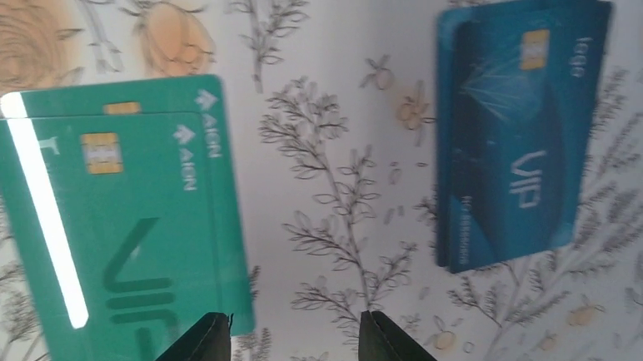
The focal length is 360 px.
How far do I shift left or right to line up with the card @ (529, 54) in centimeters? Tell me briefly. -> Maybe 7.0 centimeters to the right.
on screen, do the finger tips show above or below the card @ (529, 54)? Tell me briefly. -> In the picture, the finger tips are below the card @ (529, 54).
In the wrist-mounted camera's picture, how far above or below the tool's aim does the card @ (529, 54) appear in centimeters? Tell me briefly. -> 6.6 centimeters up in the tool frame.
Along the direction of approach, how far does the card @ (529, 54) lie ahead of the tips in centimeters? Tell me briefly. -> 4.9 centimeters in the pointing direction.
